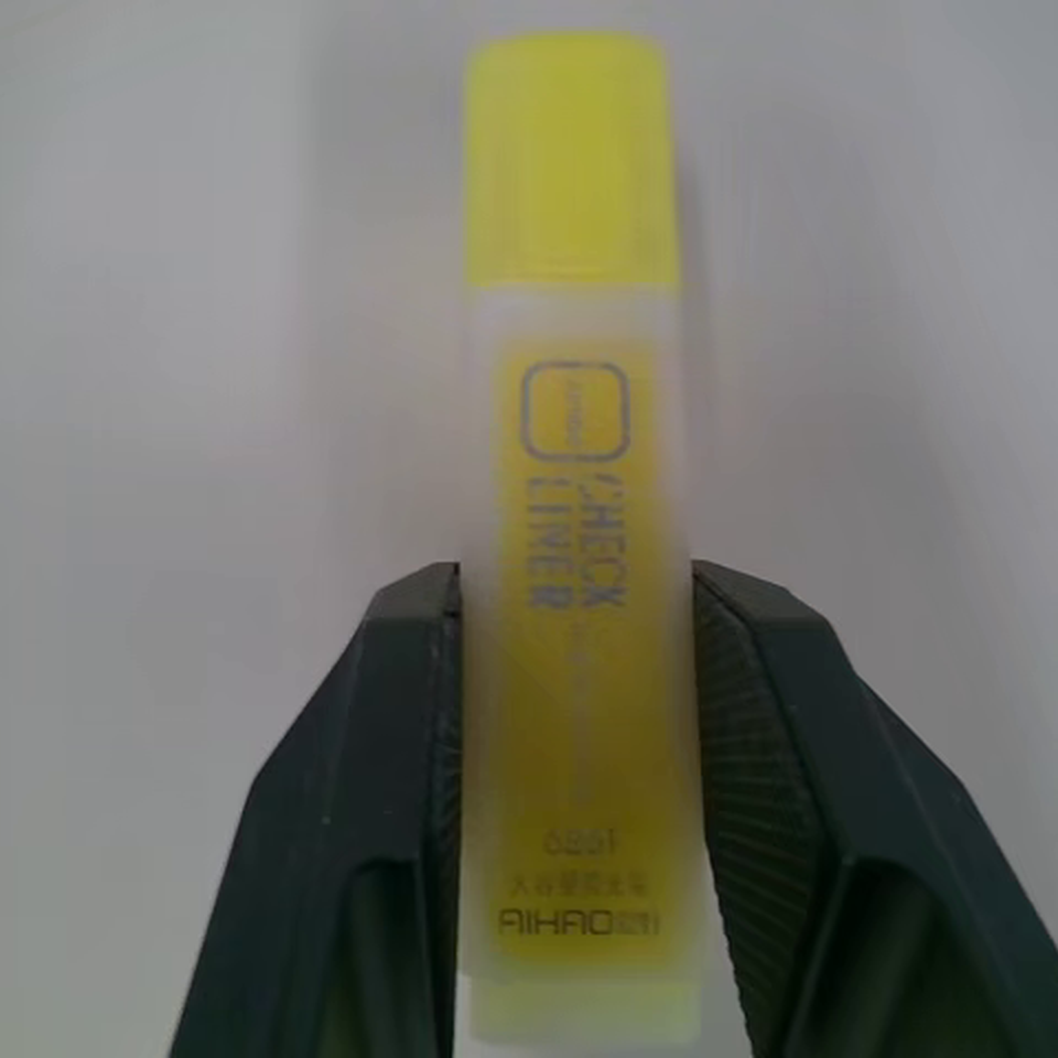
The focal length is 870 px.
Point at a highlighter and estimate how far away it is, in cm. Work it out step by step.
Position in the image: (569, 530)
Edge pixels: (474, 538), (682, 538)
Apparent size = 682 - 474 = 208 px
True size ~ 2.0 cm
Distance = focal length * true size / apparent size = 870 * 2.0 / 208 = 8.4 cm
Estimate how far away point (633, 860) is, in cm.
8.3
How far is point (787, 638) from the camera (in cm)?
7.2
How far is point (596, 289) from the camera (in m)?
0.09
